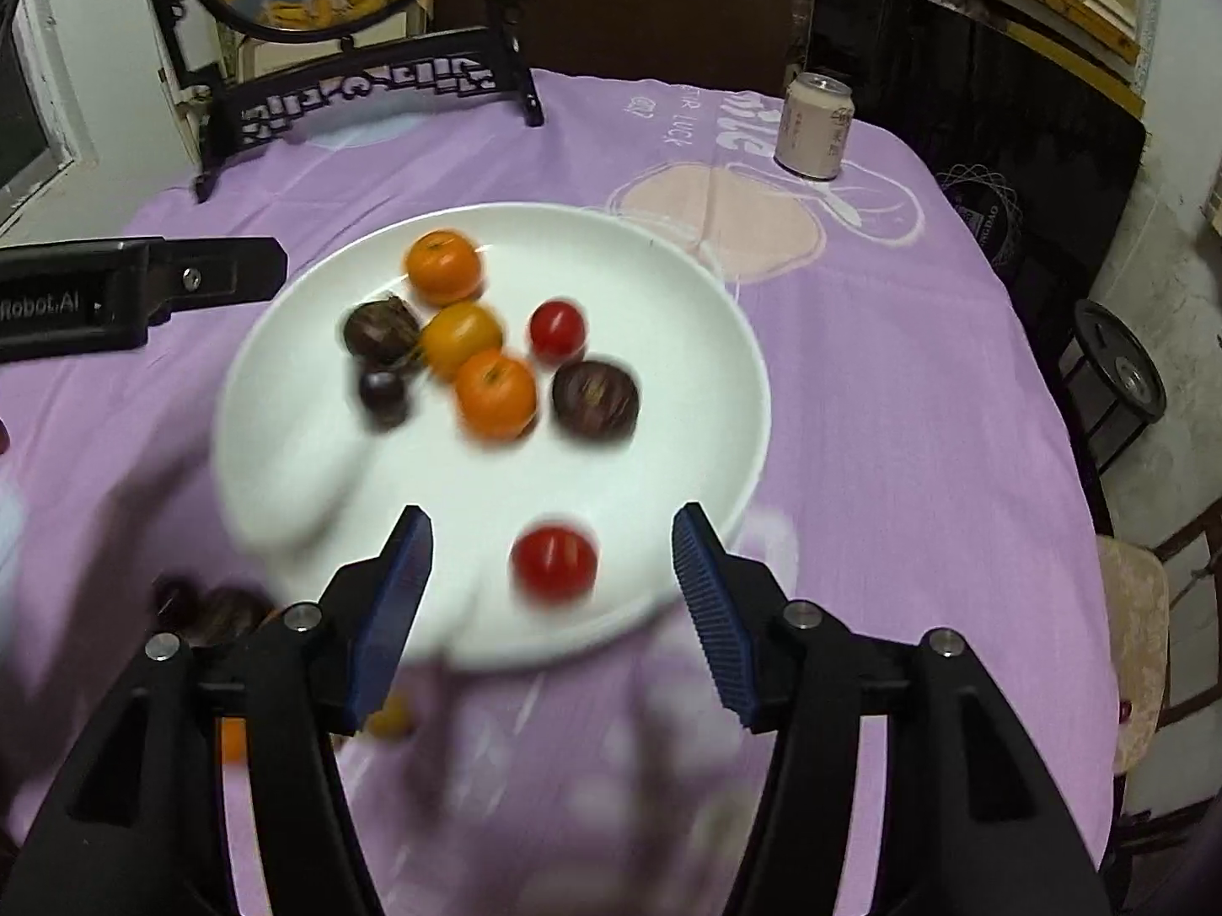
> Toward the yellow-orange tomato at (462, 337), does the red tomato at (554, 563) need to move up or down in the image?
Up
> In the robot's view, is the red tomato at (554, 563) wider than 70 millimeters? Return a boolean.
False
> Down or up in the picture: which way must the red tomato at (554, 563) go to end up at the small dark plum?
Up
